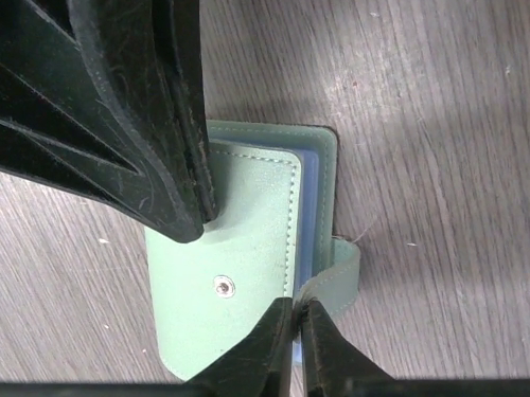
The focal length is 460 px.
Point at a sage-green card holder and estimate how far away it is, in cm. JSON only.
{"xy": [267, 255], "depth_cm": 15.6}
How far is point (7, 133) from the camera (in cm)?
11.9
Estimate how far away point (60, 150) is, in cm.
12.5
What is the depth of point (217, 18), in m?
0.161
